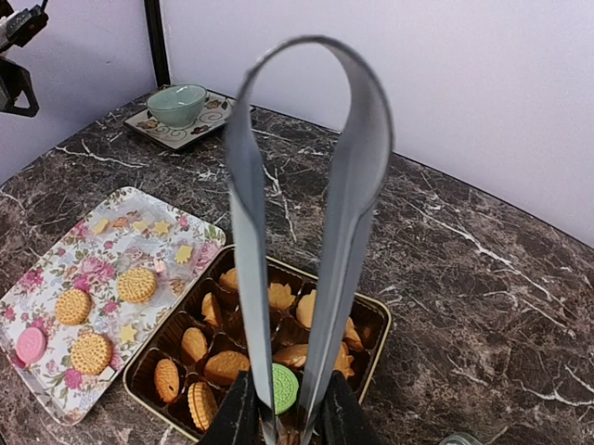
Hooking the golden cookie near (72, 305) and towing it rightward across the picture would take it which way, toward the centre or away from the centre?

toward the centre

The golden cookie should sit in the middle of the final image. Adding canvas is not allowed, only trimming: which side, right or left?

right

